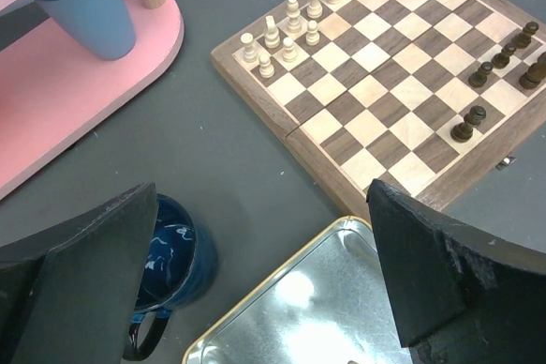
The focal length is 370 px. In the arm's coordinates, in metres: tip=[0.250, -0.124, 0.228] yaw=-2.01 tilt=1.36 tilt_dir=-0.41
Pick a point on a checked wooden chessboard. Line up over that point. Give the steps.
Checked wooden chessboard: pixel (367, 103)
Where the gripper would land: (290, 262)
Gap right in the image ≈ 0.081 m
Gap up in the image ≈ 0.154 m
Image right, in the arm's axes = (cos(yaw), sin(yaw)) = (cos(-2.01), sin(-2.01)) = (-0.425, -0.905)
Image up, in the arm's axes = (-sin(yaw), cos(yaw)) = (0.905, -0.425)
Move = gap right * image right + gap up * image up = 0.081 * (-0.425, -0.905) + 0.154 * (0.905, -0.425) = (0.105, -0.139) m
Goal = tip + move = (0.250, -0.124) + (0.105, -0.139) = (0.355, -0.263) m
Distance to move = sqrt(0.105^2 + (-0.139)^2) = 0.174 m
Already lined up (within 0.02 m)? 0.174 >= 0.02, so no
